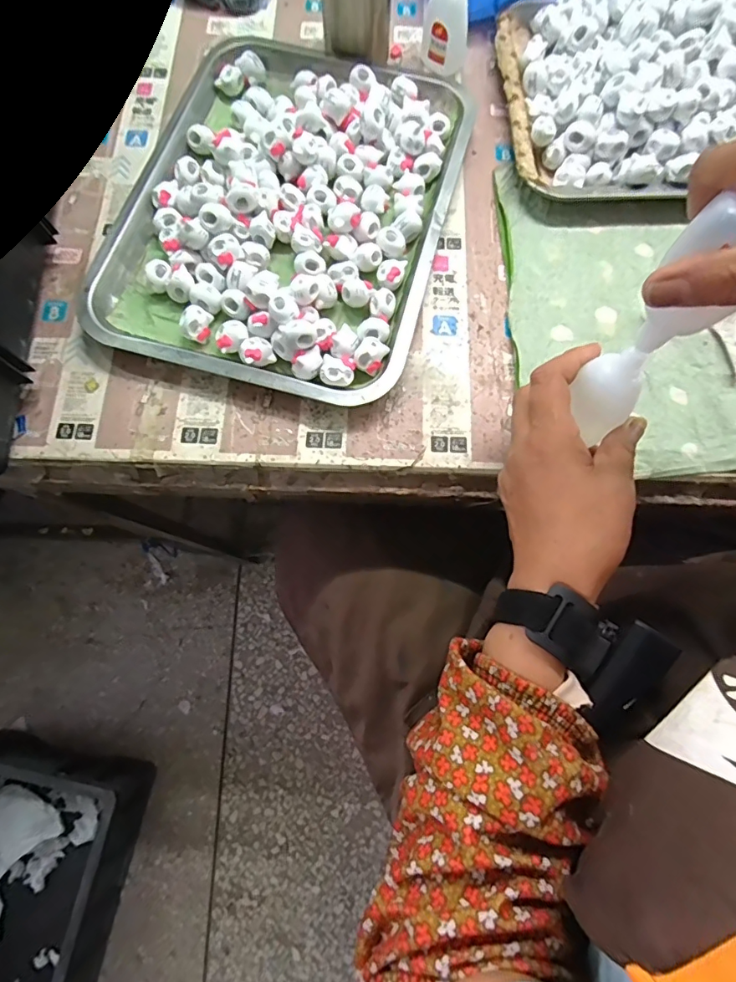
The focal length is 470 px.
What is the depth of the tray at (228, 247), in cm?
40.0
